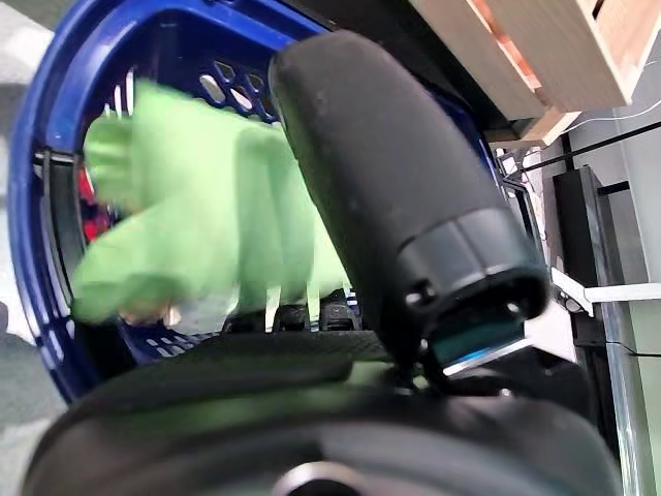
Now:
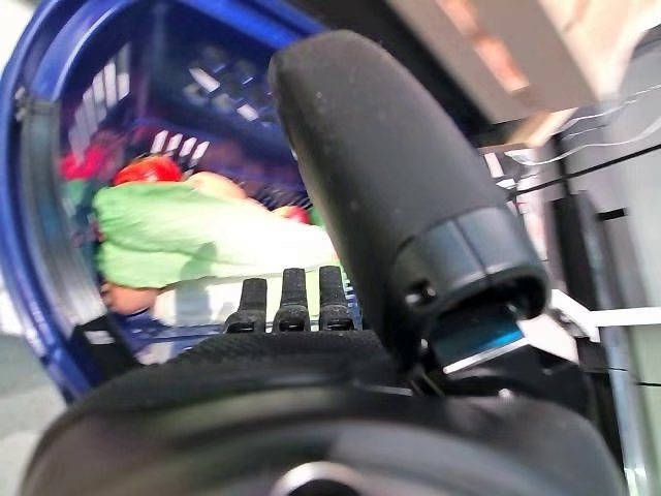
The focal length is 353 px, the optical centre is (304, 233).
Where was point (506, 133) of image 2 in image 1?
[520, 130]
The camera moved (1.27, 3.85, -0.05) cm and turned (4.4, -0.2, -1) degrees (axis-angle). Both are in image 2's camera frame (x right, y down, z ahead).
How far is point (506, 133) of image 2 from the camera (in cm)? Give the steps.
In image 1: (520, 130)
Lens distortion: small
Corrected for the turn = (520, 130) rotated by (-4.4, 0.2, 1) degrees = (519, 162)
Disparity in y = 162 - 133 = 29 px
Pixels from centre = 162 - 233 = -71 px
Depth = (focal length * move down - pixels from centre * move ahead) / disparity = (353 * 3.85 - (-71) * (-0.05)) / 29 = (1359.05 - 3.55) / 29 = 1355.5 / 29 = 46.7 cm
